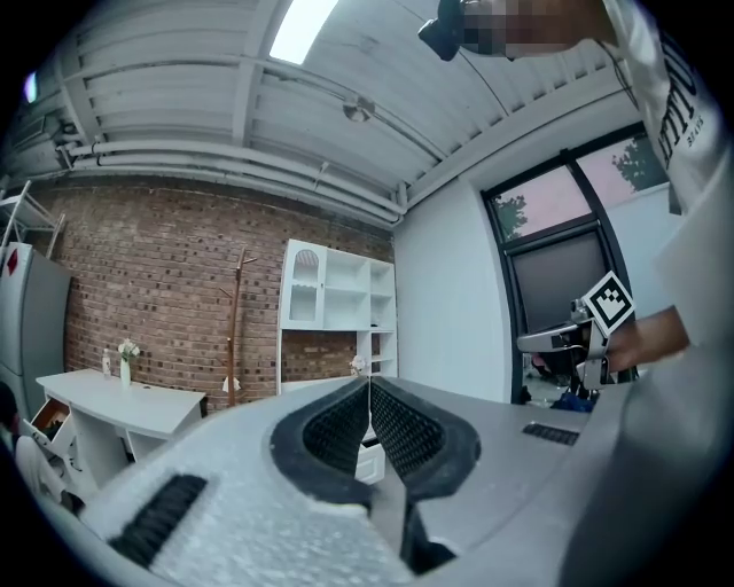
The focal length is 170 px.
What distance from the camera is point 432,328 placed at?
1620 millimetres

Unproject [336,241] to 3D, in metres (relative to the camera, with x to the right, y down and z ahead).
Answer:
(-0.333, -0.559, 1.773)

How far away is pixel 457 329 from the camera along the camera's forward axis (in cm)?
141.2

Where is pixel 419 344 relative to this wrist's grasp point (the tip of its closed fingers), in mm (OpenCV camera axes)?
(521, 471, 1618)

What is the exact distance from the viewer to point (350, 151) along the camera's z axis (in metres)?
1.450

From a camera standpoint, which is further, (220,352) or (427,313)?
(427,313)

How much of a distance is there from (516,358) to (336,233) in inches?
80.76

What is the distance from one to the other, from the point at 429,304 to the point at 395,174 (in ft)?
4.962

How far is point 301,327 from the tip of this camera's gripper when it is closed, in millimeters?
1107

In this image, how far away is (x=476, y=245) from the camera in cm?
134.1

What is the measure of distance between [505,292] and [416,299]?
34.04 inches

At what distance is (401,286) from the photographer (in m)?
2.045

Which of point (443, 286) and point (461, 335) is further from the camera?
point (443, 286)

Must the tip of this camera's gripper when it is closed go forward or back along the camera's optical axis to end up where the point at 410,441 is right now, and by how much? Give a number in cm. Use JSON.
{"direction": "back", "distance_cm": 4.3}

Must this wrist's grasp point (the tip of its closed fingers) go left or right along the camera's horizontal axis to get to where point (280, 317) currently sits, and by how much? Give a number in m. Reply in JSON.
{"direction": "left", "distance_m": 0.575}

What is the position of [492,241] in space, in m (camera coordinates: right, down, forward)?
(1.090, -0.464, 1.300)

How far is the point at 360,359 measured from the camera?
132.1 centimetres

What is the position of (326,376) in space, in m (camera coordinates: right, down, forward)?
(-0.373, 0.736, 1.441)

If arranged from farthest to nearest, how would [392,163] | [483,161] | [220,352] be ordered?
[392,163] > [483,161] > [220,352]

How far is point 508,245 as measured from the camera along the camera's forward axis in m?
1.266

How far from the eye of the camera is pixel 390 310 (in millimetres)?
1631

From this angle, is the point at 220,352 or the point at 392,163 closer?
the point at 220,352

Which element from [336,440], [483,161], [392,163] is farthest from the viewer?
[392,163]

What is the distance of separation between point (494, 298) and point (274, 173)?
6.841 ft

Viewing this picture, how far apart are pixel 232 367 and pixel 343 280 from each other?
1.139 meters

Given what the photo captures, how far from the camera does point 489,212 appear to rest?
1.420 m

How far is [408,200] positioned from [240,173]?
1.789 metres
